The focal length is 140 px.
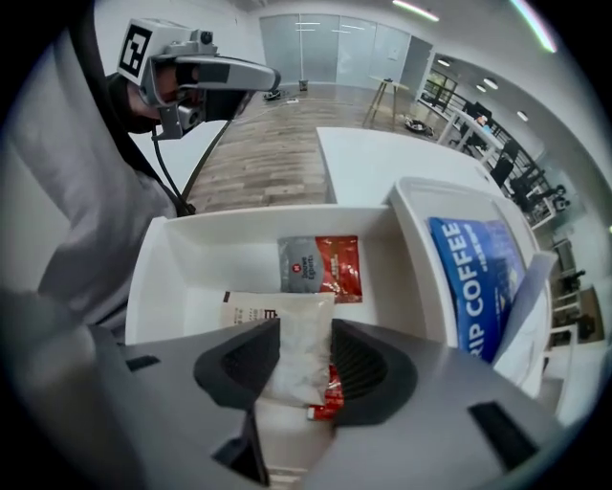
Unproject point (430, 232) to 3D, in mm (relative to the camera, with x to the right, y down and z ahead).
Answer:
(68, -9, 65)

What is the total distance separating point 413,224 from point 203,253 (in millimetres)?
181

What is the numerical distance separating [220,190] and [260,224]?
144.5 cm

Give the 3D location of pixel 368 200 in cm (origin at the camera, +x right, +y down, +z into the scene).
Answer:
(8.2, -6.3, 17.9)

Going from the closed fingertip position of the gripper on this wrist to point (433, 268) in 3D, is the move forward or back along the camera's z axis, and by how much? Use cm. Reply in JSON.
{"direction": "back", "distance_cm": 5.2}

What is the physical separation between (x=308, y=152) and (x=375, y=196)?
152.6cm

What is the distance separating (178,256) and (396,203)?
7.49 inches

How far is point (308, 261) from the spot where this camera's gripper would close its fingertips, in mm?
45

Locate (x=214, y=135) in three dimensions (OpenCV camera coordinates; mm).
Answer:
(-1276, -1550, 1492)

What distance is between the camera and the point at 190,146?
3.702 feet

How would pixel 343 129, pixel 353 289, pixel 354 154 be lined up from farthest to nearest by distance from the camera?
pixel 343 129, pixel 354 154, pixel 353 289

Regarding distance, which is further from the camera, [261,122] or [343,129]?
[261,122]

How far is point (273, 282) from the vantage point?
0.123 m

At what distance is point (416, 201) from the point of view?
7.5cm

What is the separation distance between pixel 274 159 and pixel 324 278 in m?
1.581

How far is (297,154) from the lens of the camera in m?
1.368

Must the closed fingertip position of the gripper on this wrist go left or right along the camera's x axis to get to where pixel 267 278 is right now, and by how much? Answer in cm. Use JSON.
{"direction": "left", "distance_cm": 2.8}

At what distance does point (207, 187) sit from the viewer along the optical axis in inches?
48.43

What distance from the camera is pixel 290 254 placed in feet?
0.419

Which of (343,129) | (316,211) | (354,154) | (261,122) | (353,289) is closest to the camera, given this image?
(316,211)

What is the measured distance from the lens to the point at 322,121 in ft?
5.613

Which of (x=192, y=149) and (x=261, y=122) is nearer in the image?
(x=192, y=149)

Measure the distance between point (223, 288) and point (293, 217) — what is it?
0.095 meters

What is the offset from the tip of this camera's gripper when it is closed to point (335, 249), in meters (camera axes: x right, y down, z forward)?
(0.032, -0.051, 0.018)

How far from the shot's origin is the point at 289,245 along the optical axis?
0.129 metres

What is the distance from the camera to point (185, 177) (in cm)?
113.3

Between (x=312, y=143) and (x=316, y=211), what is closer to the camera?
(x=316, y=211)
